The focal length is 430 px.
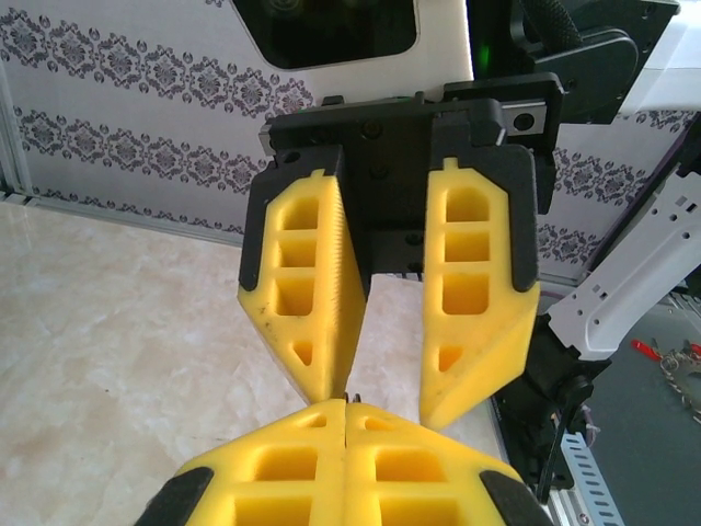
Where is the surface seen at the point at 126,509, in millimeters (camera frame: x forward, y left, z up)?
(370, 188, -210)

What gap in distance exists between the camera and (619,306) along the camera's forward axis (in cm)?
41.4

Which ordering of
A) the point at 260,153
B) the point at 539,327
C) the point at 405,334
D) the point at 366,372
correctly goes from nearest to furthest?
1. the point at 539,327
2. the point at 366,372
3. the point at 405,334
4. the point at 260,153

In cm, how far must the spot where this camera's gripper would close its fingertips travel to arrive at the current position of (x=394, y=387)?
46.6

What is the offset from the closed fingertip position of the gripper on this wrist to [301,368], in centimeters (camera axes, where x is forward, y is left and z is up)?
(1.0, 1.1, 1.0)

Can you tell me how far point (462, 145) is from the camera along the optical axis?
0.12 meters

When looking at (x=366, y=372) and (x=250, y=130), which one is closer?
(x=366, y=372)

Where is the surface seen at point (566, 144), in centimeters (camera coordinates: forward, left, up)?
(66.4, -34.7, 19.0)

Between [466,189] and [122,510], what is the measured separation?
411mm

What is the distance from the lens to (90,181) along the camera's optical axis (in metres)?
0.70

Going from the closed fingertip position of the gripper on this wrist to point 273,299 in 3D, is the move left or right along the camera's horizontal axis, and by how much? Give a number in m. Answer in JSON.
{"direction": "left", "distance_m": 0.019}

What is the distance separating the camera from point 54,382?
43.6cm

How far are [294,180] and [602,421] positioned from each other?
2.066 ft

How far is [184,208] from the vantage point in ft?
2.40

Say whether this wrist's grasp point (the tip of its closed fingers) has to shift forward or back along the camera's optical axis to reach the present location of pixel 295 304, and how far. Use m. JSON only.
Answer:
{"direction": "forward", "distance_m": 0.024}

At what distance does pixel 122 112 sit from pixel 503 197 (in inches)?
26.37

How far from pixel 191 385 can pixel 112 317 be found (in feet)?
0.45

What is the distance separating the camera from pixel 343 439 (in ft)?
0.24

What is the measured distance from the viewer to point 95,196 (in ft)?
2.35

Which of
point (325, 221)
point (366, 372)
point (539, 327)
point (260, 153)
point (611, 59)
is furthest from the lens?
point (260, 153)

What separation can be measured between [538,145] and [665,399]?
70.0 cm

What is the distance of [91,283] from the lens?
545 millimetres

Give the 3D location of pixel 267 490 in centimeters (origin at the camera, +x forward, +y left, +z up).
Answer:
(5.9, 1.0, -3.1)

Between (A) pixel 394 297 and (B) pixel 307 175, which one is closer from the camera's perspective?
(B) pixel 307 175

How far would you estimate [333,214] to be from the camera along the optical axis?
0.12m

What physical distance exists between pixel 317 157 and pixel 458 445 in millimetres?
91

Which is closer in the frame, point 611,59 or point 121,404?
point 611,59
